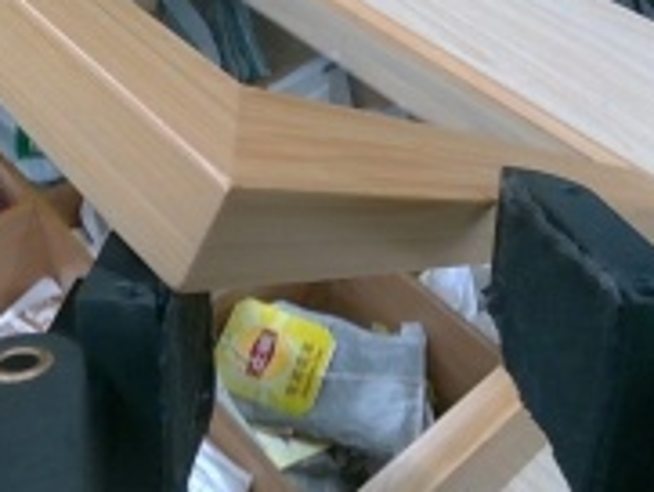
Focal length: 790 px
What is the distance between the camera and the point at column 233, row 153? About 71 millimeters.
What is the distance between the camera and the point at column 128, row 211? About 72 millimeters.
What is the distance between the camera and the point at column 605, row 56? About 454 millimeters.
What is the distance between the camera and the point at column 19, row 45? About 81 millimeters.
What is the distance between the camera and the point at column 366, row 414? About 229 millimeters.
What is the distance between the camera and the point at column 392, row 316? About 249 millimeters.
